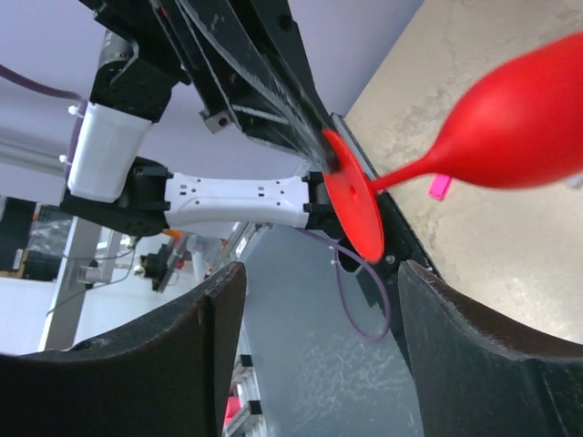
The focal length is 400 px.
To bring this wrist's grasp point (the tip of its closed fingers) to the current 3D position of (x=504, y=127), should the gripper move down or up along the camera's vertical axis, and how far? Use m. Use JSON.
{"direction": "up", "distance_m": 0.064}

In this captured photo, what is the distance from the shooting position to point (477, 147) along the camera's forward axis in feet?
0.655

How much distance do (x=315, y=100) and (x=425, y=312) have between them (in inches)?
5.60

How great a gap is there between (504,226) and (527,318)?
11.3 cm

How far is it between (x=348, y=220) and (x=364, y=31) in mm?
612

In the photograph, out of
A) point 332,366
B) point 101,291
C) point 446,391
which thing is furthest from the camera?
point 101,291

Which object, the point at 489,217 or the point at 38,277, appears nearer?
the point at 489,217

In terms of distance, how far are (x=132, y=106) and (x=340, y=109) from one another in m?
0.550

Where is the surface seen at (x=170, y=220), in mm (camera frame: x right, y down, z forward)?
(-158, 3, 539)

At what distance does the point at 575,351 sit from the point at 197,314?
0.248ft

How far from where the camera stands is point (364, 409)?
584 millimetres

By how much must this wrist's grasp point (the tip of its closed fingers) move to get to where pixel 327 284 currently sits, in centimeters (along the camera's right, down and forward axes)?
(5.6, 10.5, 58.3)

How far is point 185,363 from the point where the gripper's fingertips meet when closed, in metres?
0.074

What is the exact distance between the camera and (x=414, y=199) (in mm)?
602

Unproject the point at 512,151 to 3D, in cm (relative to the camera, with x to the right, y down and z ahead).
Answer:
(11.4, -3.5, 19.5)

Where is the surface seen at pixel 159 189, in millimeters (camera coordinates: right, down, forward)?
(-171, -37, 536)

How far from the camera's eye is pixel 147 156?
826 millimetres

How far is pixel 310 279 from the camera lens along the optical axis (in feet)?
2.567

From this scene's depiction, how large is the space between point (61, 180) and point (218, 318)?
2.831 feet

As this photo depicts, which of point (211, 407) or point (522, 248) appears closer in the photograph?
point (211, 407)

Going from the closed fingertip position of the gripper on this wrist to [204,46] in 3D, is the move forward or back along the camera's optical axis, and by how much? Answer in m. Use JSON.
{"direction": "forward", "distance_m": 0.072}

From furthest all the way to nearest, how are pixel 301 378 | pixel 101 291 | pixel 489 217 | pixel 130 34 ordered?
1. pixel 101 291
2. pixel 301 378
3. pixel 489 217
4. pixel 130 34

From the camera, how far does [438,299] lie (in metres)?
0.096

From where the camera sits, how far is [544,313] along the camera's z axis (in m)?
0.403

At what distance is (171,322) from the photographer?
0.087 meters

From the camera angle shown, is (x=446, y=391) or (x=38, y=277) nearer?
(x=446, y=391)

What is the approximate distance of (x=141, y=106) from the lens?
0.355 metres
